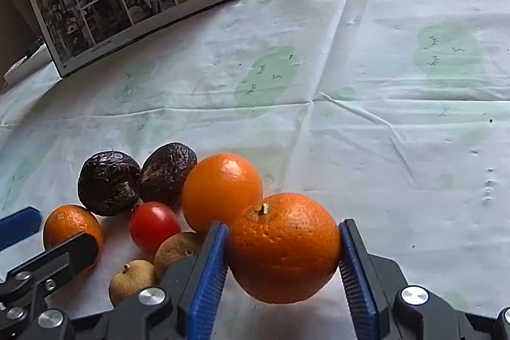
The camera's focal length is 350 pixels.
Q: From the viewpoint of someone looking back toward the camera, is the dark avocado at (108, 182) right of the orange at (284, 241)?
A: Yes.
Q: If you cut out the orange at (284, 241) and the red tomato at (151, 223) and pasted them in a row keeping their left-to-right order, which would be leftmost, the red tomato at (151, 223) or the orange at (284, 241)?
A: The red tomato.
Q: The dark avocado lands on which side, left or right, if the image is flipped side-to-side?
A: Right.
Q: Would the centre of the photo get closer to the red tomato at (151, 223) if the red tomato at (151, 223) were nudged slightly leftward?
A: No.
